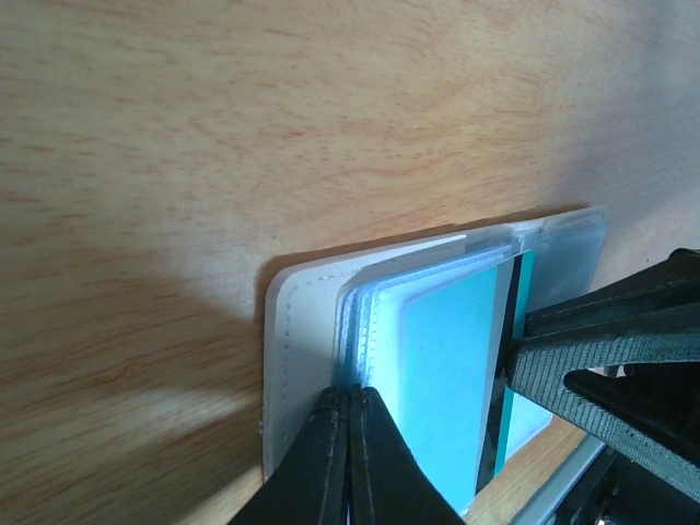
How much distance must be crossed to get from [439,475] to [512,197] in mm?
88

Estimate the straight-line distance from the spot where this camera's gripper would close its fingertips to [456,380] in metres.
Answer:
0.041

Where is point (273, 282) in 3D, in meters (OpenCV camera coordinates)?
(-0.013, 0.004, 0.078)

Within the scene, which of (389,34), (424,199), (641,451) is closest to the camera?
(389,34)

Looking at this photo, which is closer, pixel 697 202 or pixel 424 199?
pixel 424 199

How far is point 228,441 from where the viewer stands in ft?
0.271

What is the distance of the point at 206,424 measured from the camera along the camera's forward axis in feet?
0.256

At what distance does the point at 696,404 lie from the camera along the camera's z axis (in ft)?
0.454

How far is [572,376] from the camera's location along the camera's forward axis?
130 millimetres

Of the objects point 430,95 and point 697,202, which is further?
point 697,202

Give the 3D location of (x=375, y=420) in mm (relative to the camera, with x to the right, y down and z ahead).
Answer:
(5, 29, 76)

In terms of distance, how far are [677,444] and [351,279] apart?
4.53 inches

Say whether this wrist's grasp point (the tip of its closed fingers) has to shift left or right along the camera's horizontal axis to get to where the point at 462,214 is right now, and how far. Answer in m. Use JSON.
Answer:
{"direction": "right", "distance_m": 0.030}

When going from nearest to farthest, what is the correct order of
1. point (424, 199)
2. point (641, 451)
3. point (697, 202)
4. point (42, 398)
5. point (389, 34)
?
point (42, 398)
point (389, 34)
point (424, 199)
point (641, 451)
point (697, 202)

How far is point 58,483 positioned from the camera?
0.207 ft

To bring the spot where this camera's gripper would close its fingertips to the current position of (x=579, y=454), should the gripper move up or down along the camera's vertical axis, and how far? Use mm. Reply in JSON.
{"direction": "down", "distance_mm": 105}

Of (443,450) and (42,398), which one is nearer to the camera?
(42,398)

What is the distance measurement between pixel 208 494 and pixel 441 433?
69 mm

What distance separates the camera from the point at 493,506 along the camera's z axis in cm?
20.9

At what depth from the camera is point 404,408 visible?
0.110 meters

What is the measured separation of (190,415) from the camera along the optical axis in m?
0.075

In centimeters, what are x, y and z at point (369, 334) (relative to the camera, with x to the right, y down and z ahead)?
(0.5, 1.6, 9.3)

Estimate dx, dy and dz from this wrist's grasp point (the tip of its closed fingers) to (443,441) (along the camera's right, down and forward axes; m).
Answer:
(0.028, 0.021, 0.032)

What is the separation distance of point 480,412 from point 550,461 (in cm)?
16.3

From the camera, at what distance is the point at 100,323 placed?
60 millimetres

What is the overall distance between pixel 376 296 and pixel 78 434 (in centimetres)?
5.7
